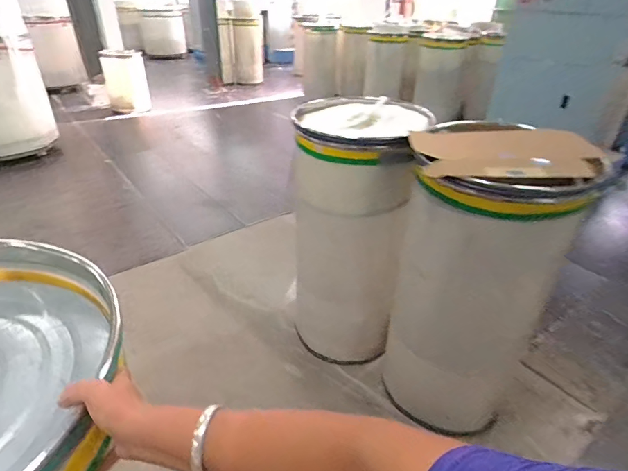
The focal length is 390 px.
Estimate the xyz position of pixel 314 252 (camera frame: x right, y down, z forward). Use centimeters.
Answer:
(0.2, 8.2, 183.5)

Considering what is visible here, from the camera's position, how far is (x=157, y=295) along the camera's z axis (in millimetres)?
2475

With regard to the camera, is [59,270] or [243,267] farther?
[243,267]

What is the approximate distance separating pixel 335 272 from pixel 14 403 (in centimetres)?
141.5

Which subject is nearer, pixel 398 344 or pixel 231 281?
pixel 398 344

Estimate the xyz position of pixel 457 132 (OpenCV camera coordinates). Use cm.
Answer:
(47.0, -33.7, 127.6)

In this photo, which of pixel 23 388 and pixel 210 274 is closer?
pixel 23 388

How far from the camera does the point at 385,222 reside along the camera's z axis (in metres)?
1.54

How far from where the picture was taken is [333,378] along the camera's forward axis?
1859 mm

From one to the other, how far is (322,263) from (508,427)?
0.99 m

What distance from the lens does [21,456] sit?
0.42 meters

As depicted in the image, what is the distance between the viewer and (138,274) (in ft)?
8.42

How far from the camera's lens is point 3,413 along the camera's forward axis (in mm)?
464

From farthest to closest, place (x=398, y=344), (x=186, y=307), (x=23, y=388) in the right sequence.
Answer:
(x=186, y=307) > (x=398, y=344) > (x=23, y=388)

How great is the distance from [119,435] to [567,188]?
1026 mm

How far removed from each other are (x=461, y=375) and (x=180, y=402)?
4.065 ft

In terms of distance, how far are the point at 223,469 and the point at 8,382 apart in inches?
13.40

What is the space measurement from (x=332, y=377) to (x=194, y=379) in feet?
2.13

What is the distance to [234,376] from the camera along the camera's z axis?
1826 millimetres

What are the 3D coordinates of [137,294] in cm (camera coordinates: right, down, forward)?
(-111.5, 37.3, 246.8)

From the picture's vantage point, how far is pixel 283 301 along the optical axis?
2.16 m

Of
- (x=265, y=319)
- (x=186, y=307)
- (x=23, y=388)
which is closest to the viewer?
(x=23, y=388)

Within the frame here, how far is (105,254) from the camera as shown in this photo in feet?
8.30
